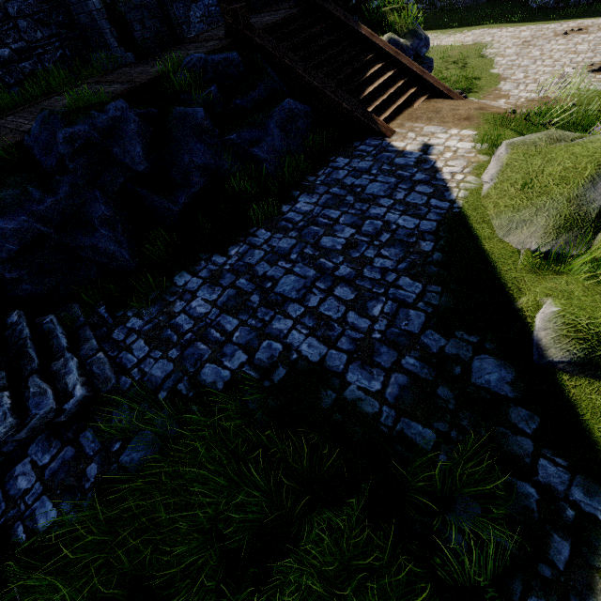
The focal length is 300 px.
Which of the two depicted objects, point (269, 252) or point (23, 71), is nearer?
point (269, 252)

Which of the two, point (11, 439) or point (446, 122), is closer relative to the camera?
point (11, 439)

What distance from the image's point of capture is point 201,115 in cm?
558

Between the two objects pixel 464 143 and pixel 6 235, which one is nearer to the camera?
pixel 6 235

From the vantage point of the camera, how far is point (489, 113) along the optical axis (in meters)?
7.51

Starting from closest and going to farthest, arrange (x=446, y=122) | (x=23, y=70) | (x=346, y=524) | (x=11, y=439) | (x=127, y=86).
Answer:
(x=346, y=524) < (x=11, y=439) < (x=127, y=86) < (x=446, y=122) < (x=23, y=70)

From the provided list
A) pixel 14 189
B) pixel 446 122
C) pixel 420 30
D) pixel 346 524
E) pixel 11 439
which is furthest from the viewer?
pixel 420 30

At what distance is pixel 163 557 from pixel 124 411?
1.79m

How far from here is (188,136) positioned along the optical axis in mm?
5590

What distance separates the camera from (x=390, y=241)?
4.75 meters

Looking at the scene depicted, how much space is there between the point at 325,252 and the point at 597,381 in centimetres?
352

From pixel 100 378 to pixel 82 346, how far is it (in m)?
0.75

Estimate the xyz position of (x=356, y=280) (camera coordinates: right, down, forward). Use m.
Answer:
(0.81, -0.29, 4.38)

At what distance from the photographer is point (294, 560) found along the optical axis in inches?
92.5

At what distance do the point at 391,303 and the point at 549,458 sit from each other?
7.07 ft

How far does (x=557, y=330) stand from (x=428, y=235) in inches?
84.8

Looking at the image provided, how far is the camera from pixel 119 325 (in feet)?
15.5

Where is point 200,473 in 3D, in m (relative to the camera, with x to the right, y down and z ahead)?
(-0.97, 1.67, 2.90)

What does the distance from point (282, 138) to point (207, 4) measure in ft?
32.2

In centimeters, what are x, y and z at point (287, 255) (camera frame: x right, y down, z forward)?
(-21, -74, 499)

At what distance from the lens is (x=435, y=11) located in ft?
77.4

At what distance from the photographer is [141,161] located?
17.0ft

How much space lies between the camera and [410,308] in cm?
391
